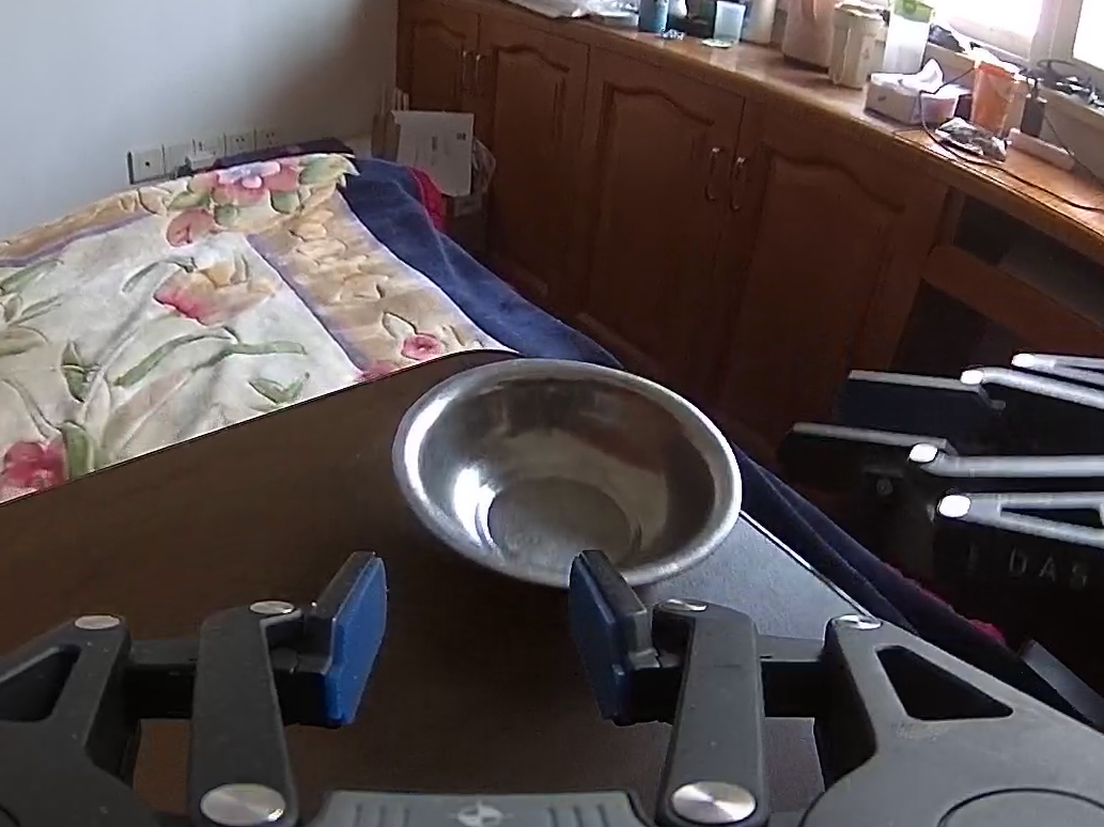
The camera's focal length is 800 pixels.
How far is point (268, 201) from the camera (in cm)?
116.9
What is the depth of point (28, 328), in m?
0.891
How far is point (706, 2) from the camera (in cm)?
146.0
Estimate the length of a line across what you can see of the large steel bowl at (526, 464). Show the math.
Physical size ≈ 13.1 cm
Edge pixels: (393, 452), (739, 496)
Apparent size = sqrt((739 - 393)^2 + (496 - 452)^2) = 349 px
